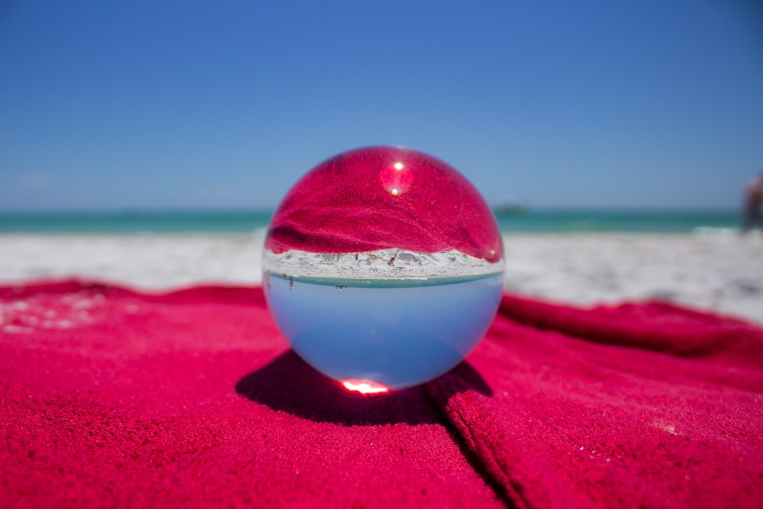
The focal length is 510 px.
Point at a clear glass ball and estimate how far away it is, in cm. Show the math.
Location: (384, 268)
Endpoints: (370, 391), (395, 146)
Size in pixels = √((395 − 370)² + (391 − 146)²) = 246 px
True size ≈ 8.0 cm
Distance from the camera = focal length × true size / size in pixels = 510 × 8.0 / 246 = 16.6 cm
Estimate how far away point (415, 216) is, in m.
0.162
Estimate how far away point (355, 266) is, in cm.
15.7
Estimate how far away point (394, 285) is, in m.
0.156
